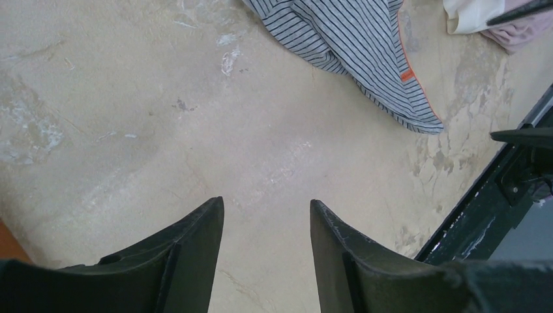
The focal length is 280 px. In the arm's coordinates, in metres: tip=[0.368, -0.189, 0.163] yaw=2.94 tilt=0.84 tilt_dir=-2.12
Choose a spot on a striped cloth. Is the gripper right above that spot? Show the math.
Striped cloth: pixel (340, 32)
Going straight down, the gripper lands at: (219, 173)
Error right in the image: about 0.116 m
Error up in the image: about 0.142 m
Image right, in the arm's axes = (cos(yaw), sin(yaw)) = (cos(2.94), sin(2.94)) = (-0.980, 0.200)
Image up, in the arm's axes = (-sin(yaw), cos(yaw)) = (-0.200, -0.980)
Move = error right * image right + error up * image up = 0.116 * (-0.980, 0.200) + 0.142 * (-0.200, -0.980) = (-0.142, -0.116) m
Target = tip + move = (0.368, -0.189) + (-0.142, -0.116) = (0.226, -0.305) m
Distance to move = sqrt((-0.142)^2 + (-0.116)^2) = 0.183 m
Lined up (within 0.02 m)? 0.183 >= 0.02, so no
